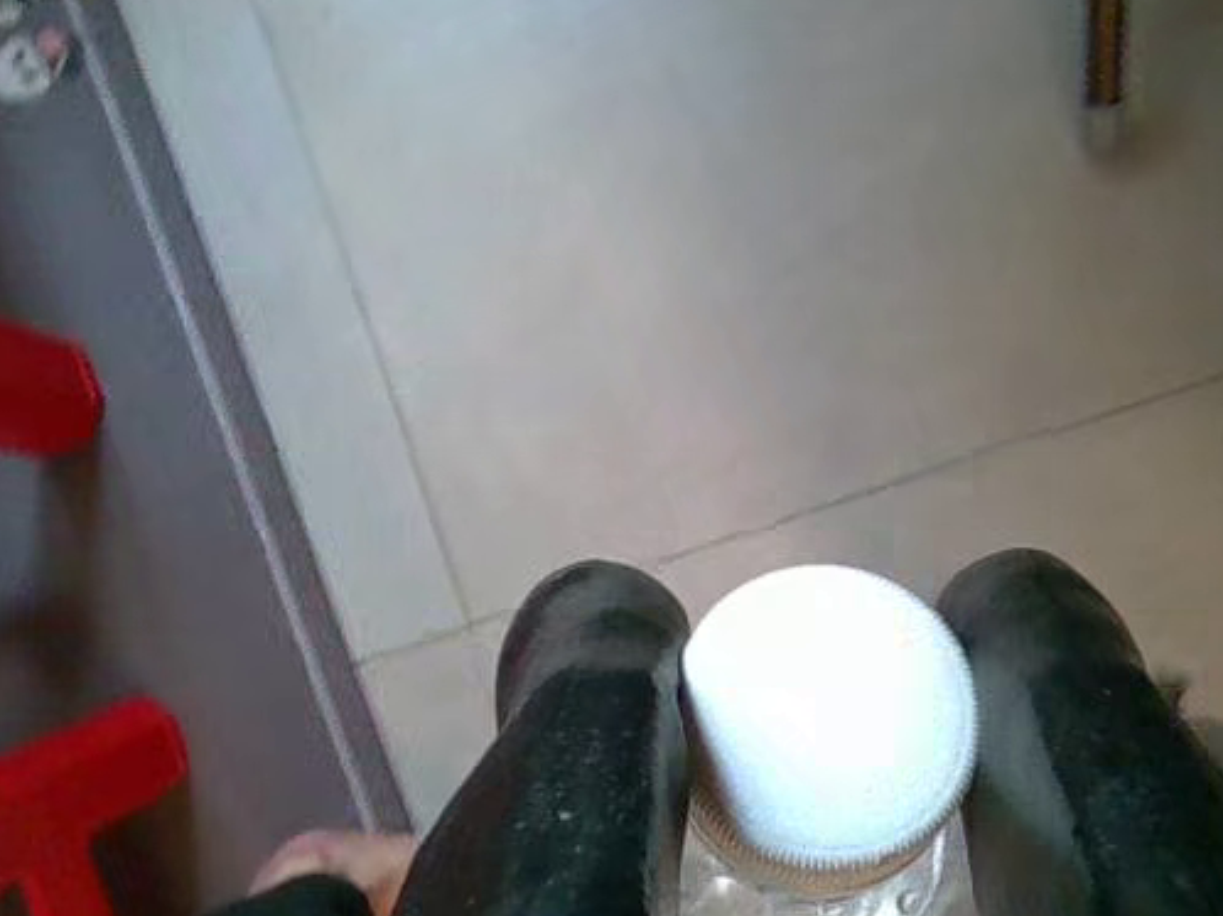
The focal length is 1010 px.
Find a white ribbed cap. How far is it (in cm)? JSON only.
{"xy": [831, 720], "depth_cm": 8.1}
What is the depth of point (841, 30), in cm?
64.2
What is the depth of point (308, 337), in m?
0.69
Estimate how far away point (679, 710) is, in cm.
7.9
